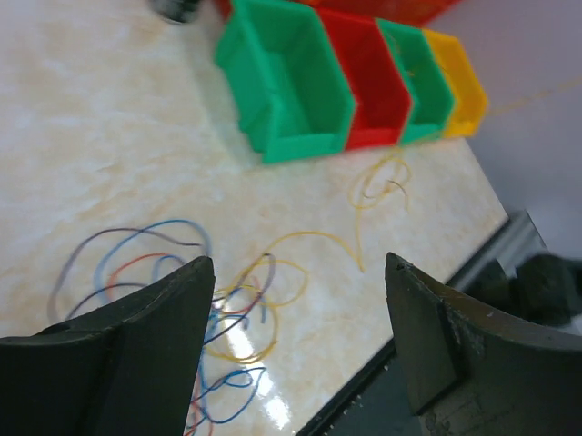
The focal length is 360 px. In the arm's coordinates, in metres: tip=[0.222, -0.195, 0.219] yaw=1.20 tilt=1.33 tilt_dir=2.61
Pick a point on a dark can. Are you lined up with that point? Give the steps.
Dark can: pixel (170, 13)
Where the gripper would land, going straight down: (175, 322)
Offset right in the image ~ -0.058 m
Offset up in the image ~ 0.331 m
Image right, in the arm's axes = (cos(yaw), sin(yaw)) = (cos(1.20), sin(1.20)) = (0.362, 0.932)
Image up, in the arm's axes = (-sin(yaw), cos(yaw)) = (-0.932, 0.362)
Move = offset right * image right + offset up * image up = -0.058 * (0.362, 0.932) + 0.331 * (-0.932, 0.362) = (-0.329, 0.066) m
Target = tip + move = (0.222, -0.195) + (-0.329, 0.066) = (-0.107, -0.129) m
Length of the move = sqrt((-0.329)**2 + 0.066**2) = 0.336 m
Lined up (within 0.02 m)? 0.336 >= 0.02, so no
